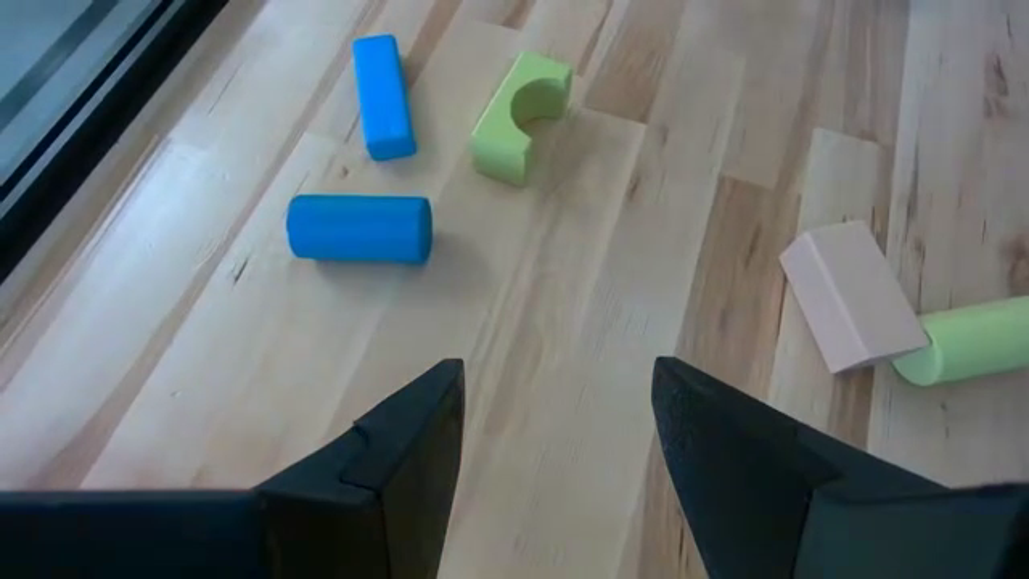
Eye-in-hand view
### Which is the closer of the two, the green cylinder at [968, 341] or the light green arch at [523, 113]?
The green cylinder

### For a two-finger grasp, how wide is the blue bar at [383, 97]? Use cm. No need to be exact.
3 centimetres

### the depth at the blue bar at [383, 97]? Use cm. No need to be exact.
28 centimetres

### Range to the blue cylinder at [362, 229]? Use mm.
237 millimetres

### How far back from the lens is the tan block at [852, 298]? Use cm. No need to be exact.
22 centimetres

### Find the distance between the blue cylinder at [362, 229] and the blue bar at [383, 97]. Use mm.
88 millimetres

